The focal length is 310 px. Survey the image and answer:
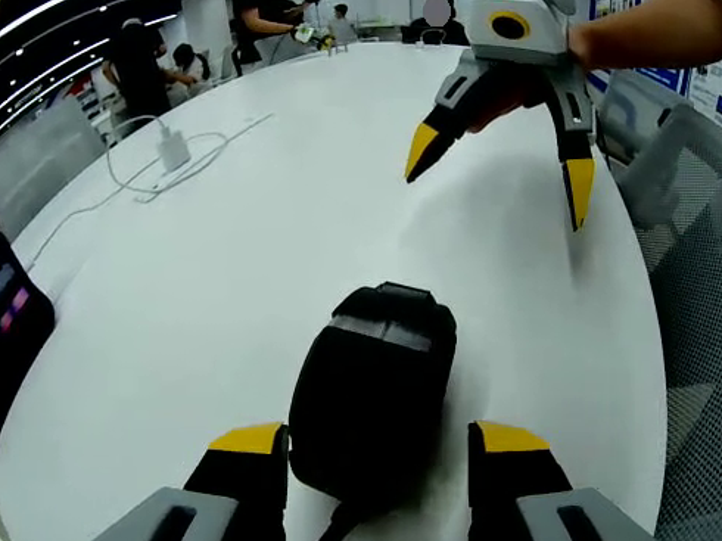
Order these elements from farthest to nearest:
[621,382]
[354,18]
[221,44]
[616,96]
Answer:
1. [354,18]
2. [221,44]
3. [616,96]
4. [621,382]

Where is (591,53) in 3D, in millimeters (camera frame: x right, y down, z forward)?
(191, -192, 163)

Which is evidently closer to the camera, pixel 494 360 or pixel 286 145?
pixel 494 360

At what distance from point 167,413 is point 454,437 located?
180 millimetres

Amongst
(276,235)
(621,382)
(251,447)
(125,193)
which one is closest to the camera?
(251,447)

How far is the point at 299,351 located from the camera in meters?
0.190

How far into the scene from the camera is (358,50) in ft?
4.150

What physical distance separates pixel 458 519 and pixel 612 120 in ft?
6.055

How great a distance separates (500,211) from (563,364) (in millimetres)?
157

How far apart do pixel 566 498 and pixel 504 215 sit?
0.254 m

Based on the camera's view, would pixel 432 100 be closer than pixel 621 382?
No

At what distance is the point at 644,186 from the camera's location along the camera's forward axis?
0.264 m

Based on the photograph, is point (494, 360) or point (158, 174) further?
point (158, 174)

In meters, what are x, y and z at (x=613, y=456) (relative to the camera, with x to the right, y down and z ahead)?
(0.146, 0.109, 0.112)

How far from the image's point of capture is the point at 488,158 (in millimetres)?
343

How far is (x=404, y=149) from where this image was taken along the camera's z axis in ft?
1.211

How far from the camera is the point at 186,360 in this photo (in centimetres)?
19.0

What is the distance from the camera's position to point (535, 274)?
0.212 m

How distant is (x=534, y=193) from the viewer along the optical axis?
0.286 m

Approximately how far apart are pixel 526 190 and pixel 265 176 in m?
0.297

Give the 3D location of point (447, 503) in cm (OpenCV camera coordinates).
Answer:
(4.0, 11.5, 11.8)

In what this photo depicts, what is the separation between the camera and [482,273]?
21.8 cm

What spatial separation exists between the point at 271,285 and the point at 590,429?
0.785 ft
